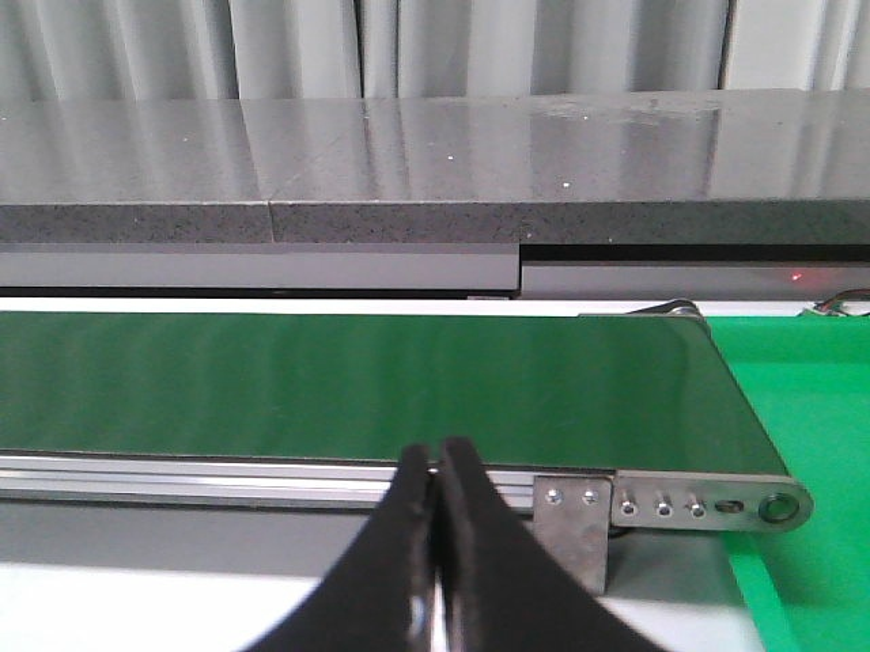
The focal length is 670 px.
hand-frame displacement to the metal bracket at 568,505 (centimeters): right by 5.7, down by 11.3, forward by 14.9
